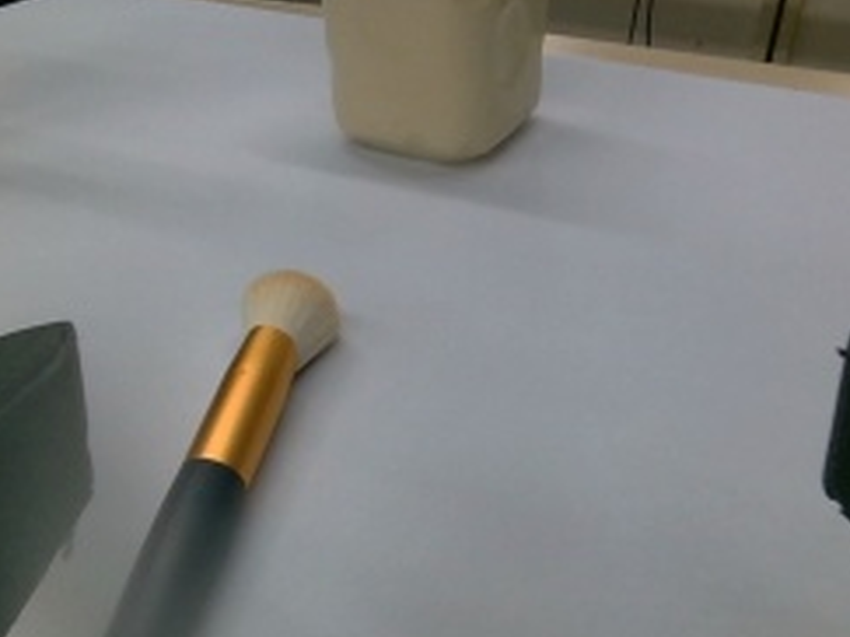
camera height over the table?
14.9 centimeters

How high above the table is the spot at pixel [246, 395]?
1.7 centimeters

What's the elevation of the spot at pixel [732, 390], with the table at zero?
0.0 centimeters

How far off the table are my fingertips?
7.8 centimeters

